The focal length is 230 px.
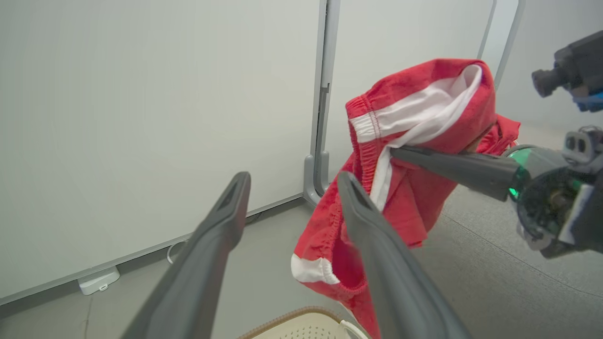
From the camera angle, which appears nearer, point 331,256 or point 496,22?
point 331,256

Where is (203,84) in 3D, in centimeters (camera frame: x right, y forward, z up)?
(-24.8, 57.7, 19.9)

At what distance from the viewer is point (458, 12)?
0.989m

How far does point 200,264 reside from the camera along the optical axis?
0.209 feet

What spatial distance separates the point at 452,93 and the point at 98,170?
680 millimetres

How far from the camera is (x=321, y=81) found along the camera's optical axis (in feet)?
2.573

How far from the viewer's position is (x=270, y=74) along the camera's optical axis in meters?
0.667

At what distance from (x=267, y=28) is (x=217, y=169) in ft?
1.380

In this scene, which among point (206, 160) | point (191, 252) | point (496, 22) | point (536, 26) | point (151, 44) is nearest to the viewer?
point (191, 252)

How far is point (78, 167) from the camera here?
0.490m

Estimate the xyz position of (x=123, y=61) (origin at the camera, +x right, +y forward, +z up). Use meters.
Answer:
(-0.377, 0.468, 0.214)

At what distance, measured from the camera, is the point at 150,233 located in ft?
2.101

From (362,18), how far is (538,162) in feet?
2.613

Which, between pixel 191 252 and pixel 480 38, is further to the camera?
pixel 480 38

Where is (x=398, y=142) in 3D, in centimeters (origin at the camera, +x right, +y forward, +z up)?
(7.0, 16.5, 1.5)

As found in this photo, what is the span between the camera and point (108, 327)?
0.523m

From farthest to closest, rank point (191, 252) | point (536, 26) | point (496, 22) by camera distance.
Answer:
point (496, 22) > point (536, 26) > point (191, 252)

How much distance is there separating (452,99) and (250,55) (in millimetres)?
572

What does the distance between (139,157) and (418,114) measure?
62.1cm

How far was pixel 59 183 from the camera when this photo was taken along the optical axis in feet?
1.572

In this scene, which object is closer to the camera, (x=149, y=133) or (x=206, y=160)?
(x=149, y=133)

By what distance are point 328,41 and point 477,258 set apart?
0.687 meters

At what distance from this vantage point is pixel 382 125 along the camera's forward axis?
162 millimetres
